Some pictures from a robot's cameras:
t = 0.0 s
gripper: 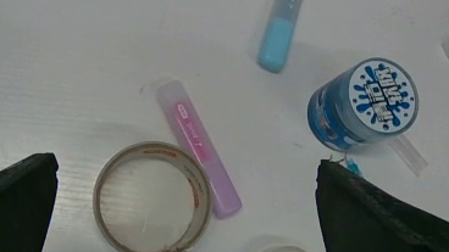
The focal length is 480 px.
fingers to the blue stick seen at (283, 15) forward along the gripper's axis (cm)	26.3
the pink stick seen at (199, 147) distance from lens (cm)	38.5
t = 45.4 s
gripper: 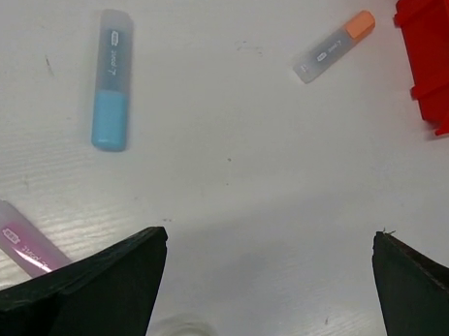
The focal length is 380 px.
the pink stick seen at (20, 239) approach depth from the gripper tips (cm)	6.3
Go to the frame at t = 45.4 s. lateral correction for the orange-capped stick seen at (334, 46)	right
